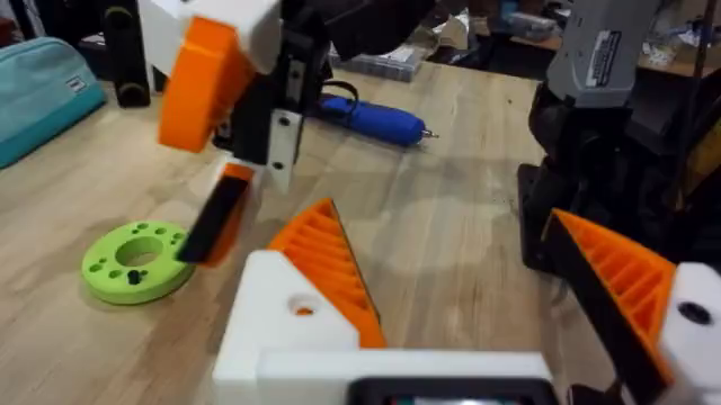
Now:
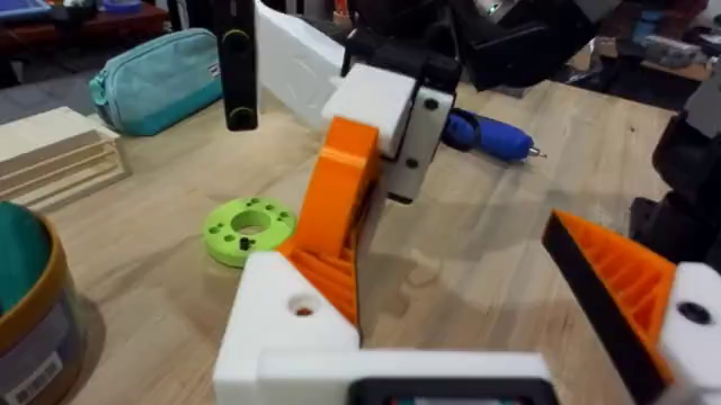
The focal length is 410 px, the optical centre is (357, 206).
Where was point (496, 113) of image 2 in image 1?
[388, 99]
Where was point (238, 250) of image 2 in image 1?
[127, 285]
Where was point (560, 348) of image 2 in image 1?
[473, 319]
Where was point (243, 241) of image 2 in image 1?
[132, 274]
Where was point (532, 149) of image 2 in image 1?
[424, 130]
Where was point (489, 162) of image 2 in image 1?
[389, 149]
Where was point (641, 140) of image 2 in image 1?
[518, 110]
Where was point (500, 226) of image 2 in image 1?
[405, 211]
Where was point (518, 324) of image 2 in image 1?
[433, 304]
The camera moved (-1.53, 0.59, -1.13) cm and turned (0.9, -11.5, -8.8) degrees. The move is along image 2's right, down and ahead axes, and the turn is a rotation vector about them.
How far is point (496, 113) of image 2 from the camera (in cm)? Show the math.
Match in image 1: (388, 99)
Lens distortion: small
Without the rotation = (388, 99) rotated by (-0.9, 11.5, 8.8) degrees = (489, 114)
Disparity in x = 489 - 496 = -7 px, too small to triangulate
Depth ~ 71.0 cm
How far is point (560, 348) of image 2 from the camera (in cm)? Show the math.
Match in image 1: (473, 319)
Lens distortion: small
Without the rotation = (473, 319) rotated by (-0.9, 11.5, 8.8) degrees = (548, 360)
Disparity in x = 548 - 560 = -12 px
Pixels from centre = 548 - 357 = 191 px
Depth = (focal length * move right - pixels from centre * move ahead) / disparity = (410 * (-1.53) - 191 * (-1.13)) / (-12) = (-627.3 - (-215.83)) / (-12) = -411.47 / (-12) = 34.3 cm
